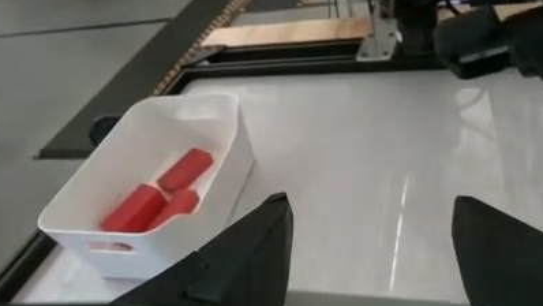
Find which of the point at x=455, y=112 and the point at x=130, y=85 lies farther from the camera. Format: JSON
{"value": "point at x=130, y=85"}

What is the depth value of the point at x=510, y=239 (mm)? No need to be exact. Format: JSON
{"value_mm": 75}

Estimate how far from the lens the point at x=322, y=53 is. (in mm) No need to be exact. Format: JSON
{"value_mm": 669}

